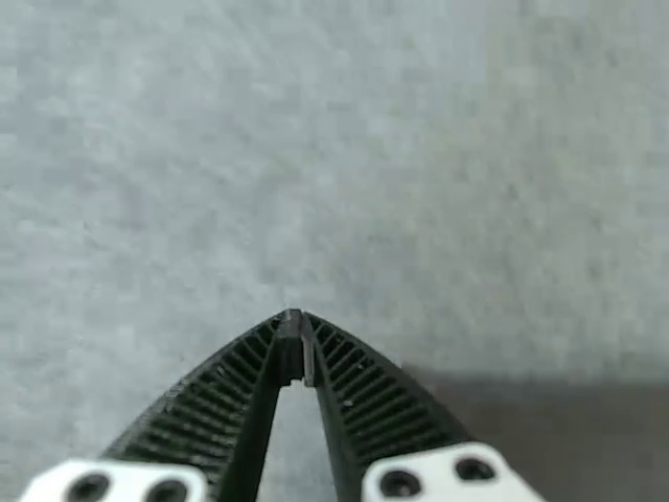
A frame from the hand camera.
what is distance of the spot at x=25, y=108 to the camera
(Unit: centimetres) 15.2 centimetres.
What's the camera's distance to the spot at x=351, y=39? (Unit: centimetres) 16.4 centimetres.
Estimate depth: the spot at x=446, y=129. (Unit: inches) 6.7 inches.
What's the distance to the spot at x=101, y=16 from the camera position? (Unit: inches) 6.1 inches.
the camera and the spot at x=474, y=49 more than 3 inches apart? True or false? True.
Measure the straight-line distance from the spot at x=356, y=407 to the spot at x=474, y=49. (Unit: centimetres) 13.6 centimetres.
